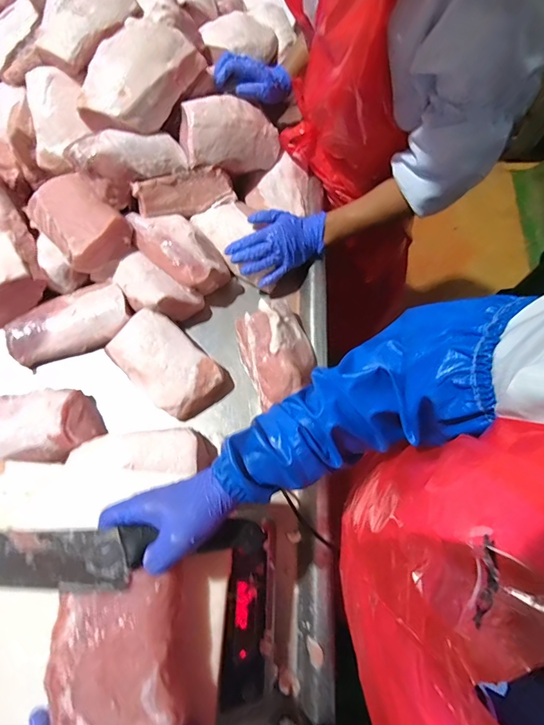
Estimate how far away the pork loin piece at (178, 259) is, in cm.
64.9
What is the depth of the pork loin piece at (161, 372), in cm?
60.3
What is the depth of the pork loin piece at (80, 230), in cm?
63.4
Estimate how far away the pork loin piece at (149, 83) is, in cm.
60.5
